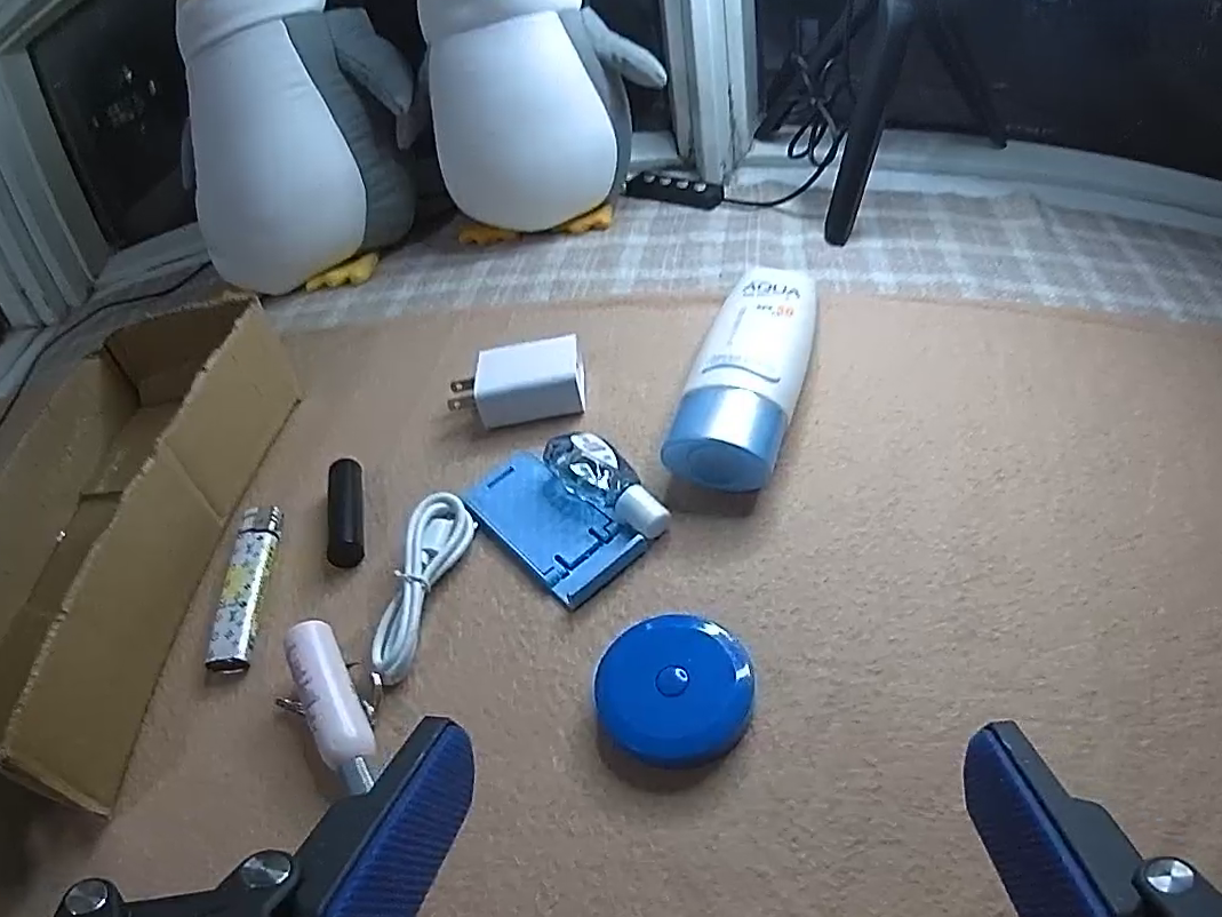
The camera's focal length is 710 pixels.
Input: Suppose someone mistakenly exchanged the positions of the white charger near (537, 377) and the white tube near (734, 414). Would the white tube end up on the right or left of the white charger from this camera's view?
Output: left
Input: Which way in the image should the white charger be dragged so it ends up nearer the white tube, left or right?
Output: right
